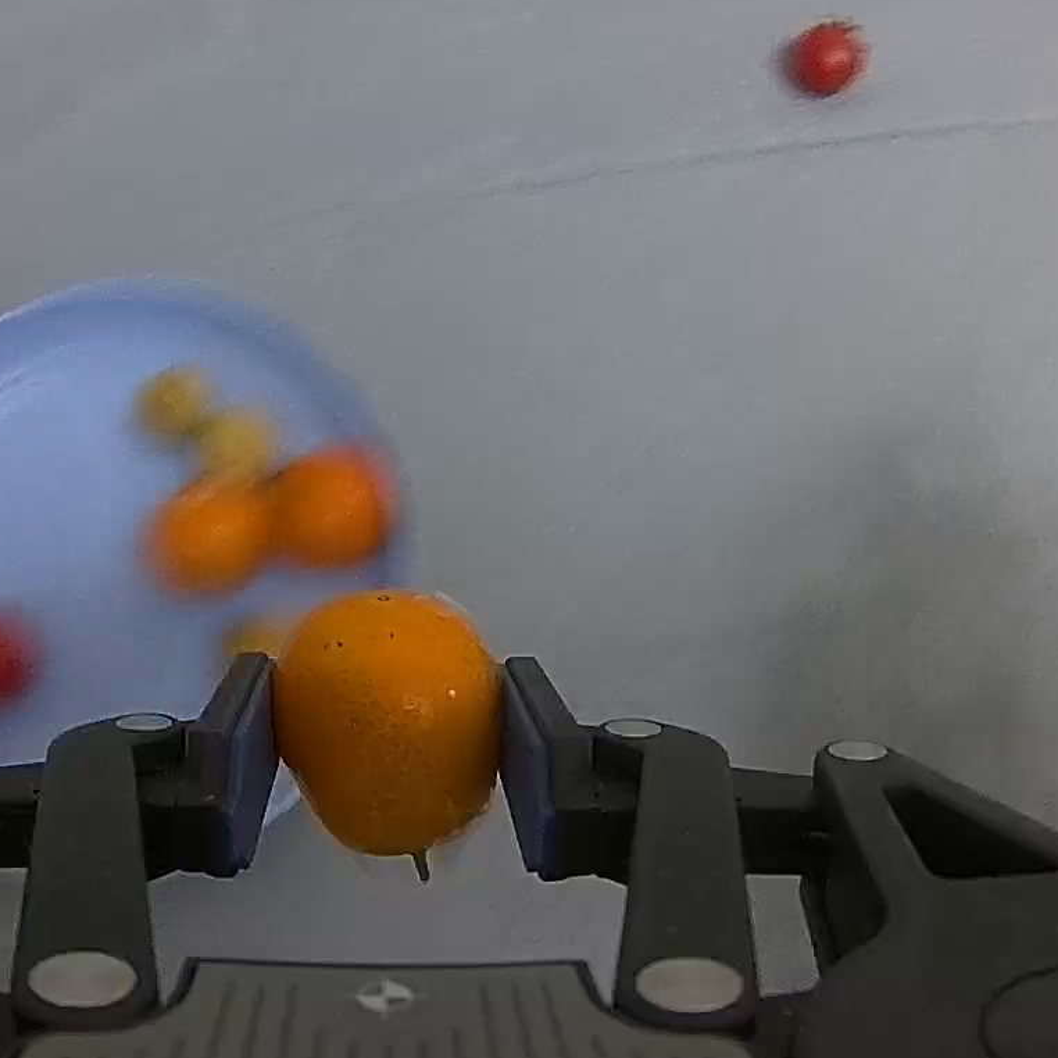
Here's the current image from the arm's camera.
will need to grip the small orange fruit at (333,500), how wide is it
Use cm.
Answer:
Just about 3.6 cm.
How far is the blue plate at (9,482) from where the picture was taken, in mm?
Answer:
About 332 mm from the camera.
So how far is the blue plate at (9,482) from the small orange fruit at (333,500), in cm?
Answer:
Looks like 11.7 cm.
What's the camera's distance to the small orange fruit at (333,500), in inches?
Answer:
Roughly 11.8 in.
